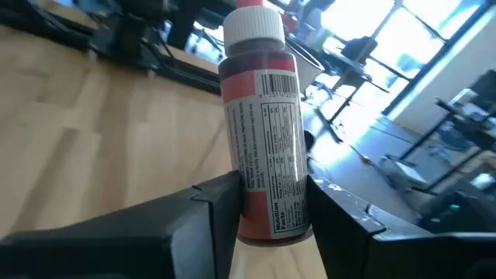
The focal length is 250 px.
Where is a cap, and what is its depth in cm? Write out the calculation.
Position in the image: (253, 22)
Edge pixels: (223, 25), (281, 21)
Size in pixels = sqrt((281 - 223)^2 + (25 - 21)^2) = 58 px
Actual size: about 2.5 cm
Distance from the camera = focal length * actual size / size in pixels = 250 * 2.5 / 58 = 10.8 cm
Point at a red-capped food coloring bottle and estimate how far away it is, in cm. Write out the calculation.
Position in the image: (257, 70)
Edge pixels: (227, 126), (301, 118)
Size in pixels = sqrt((301 - 227)^2 + (126 - 118)^2) = 74 px
Actual size: about 3.0 cm
Distance from the camera = focal length * actual size / size in pixels = 250 * 3.0 / 74 = 10.1 cm
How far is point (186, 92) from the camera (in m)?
0.540
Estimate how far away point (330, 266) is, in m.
0.081
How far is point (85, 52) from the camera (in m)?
0.471
